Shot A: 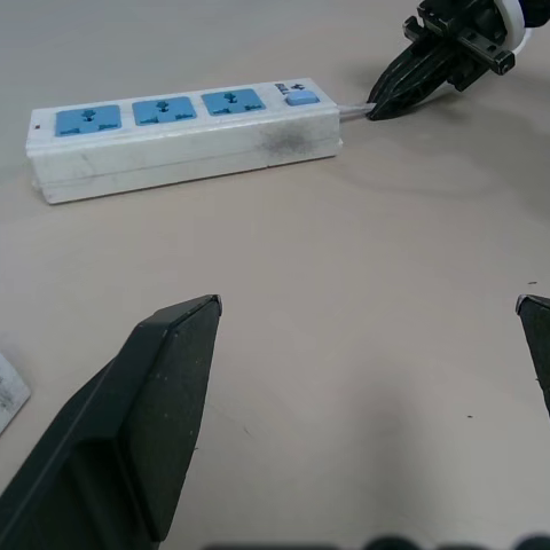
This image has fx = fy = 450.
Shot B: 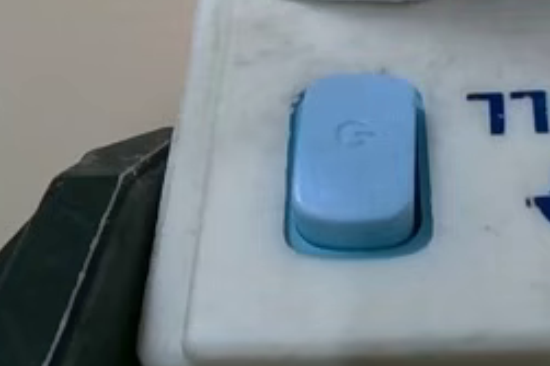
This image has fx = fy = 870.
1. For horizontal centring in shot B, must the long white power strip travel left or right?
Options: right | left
left
